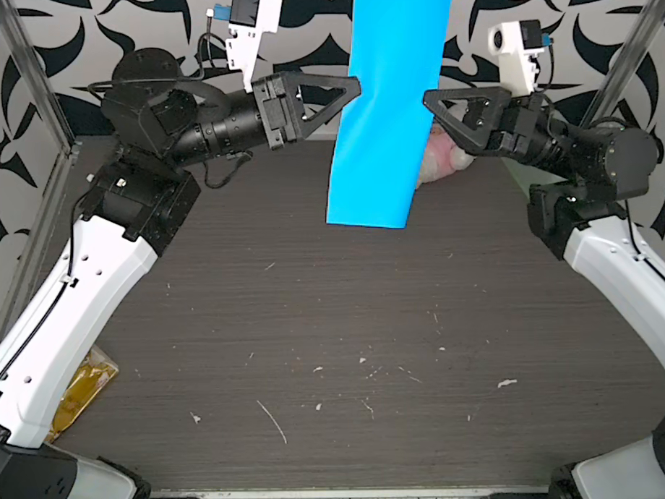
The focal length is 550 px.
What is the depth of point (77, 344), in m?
0.425
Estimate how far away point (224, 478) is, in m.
0.806
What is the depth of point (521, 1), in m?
1.010
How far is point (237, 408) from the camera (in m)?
0.860
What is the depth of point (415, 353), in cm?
91.9
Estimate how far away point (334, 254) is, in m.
1.037
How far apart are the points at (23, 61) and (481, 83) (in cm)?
93.2
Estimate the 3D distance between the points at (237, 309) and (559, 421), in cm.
54.8
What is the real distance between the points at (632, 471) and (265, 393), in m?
0.510
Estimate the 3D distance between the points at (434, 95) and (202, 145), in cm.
24.0
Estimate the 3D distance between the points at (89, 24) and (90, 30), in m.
0.011
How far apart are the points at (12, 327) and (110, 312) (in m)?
0.075
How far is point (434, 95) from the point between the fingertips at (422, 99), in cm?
1.2
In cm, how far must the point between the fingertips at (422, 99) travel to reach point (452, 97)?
3.0
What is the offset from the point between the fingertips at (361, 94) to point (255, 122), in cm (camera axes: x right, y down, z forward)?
-10.2, 3.1, -2.9
